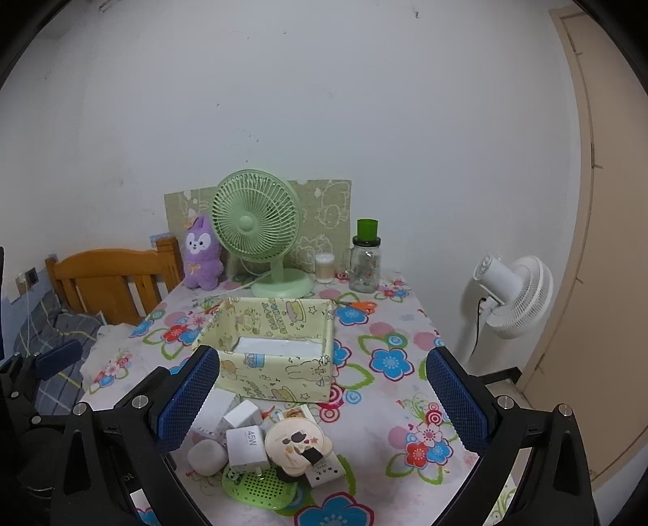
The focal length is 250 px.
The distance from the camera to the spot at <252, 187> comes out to 18.6 inches.
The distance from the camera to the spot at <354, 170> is 26.1 inches.
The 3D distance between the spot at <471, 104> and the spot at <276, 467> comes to 39.3 inches.
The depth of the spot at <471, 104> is 21.6 inches.
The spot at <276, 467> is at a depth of 9.1 inches.
